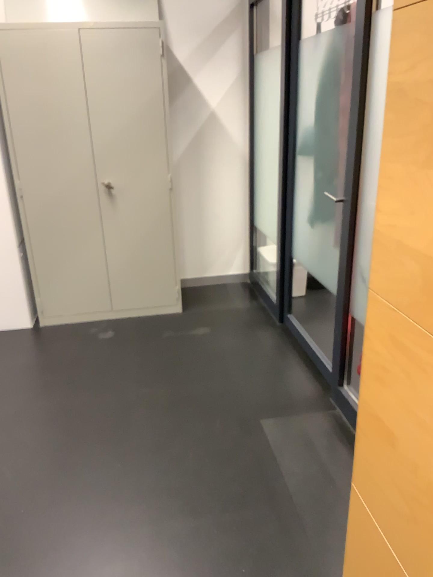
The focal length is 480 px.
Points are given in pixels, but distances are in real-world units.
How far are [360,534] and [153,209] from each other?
2482 mm

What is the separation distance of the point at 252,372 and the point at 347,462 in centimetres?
83

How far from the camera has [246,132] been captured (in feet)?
12.2

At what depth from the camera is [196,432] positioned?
2240 mm

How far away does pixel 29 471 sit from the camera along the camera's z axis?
6.65 ft

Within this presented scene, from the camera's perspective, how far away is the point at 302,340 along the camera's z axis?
300 cm

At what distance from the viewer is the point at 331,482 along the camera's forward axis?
193 cm

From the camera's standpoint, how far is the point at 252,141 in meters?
3.75

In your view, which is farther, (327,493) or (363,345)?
(327,493)

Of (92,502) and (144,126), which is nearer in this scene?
(92,502)

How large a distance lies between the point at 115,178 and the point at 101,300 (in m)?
0.86

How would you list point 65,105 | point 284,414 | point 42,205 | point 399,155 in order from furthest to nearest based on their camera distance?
point 42,205 > point 65,105 > point 284,414 > point 399,155

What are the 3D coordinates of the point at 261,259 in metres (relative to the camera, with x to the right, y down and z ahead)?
(0.38, -0.19, 4.01)

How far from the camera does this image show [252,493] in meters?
1.88

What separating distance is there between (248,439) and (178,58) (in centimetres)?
267

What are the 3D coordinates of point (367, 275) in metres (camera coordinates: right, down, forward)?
(0.63, -0.03, 2.00)

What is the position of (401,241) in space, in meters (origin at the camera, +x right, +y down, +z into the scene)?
(0.32, -0.07, 0.83)

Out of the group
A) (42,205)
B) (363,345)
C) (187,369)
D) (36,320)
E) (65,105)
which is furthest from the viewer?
(36,320)

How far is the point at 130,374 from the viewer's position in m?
2.74

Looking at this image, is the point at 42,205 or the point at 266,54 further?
the point at 266,54

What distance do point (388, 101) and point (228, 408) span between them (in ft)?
6.05

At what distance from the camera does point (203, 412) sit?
2389mm

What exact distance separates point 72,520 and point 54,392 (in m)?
0.92
